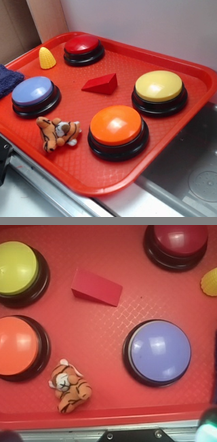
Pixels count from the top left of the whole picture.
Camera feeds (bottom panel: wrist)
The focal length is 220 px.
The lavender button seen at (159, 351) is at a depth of 26.6 centimetres.
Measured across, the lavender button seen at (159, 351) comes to 7.6 centimetres.
